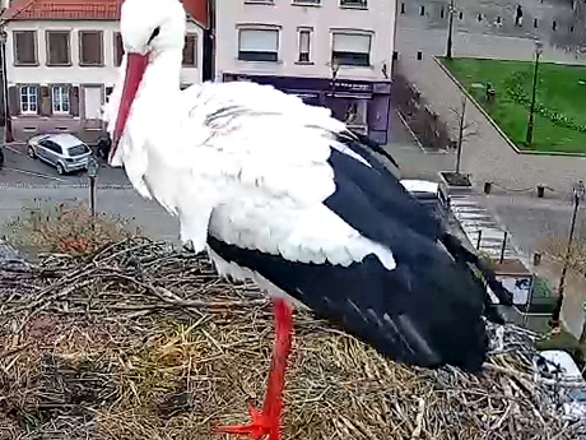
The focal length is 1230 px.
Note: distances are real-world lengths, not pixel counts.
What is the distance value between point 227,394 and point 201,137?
190cm

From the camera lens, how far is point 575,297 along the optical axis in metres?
14.3

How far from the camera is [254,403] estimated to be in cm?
650

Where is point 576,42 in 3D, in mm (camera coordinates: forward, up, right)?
(24668, 3481, 5579)

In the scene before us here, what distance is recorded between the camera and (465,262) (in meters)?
5.50

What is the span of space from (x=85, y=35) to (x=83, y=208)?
3.34 m

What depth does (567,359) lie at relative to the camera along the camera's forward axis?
439 inches

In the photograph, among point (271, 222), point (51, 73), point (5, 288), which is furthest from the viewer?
point (51, 73)

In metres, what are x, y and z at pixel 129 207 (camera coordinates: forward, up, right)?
(15.94, 0.17, -2.13)

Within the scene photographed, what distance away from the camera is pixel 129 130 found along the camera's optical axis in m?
5.05

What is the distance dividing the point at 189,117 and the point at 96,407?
195cm

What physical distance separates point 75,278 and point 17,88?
11.1 meters

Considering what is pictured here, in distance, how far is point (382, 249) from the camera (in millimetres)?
5043

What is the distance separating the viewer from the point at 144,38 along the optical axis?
5.03 meters

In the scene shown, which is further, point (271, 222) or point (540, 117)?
point (540, 117)

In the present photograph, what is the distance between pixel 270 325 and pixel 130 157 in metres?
2.28

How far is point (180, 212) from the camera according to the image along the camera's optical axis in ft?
16.9

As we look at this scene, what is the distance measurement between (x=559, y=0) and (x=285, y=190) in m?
24.1

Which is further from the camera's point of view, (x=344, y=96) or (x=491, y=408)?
(x=344, y=96)

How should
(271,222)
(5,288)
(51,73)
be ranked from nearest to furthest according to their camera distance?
(271,222)
(5,288)
(51,73)

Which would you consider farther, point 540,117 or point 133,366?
point 540,117

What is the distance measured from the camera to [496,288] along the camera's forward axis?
5.73 metres

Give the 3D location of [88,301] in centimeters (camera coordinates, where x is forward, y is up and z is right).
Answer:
(723, -48, -121)
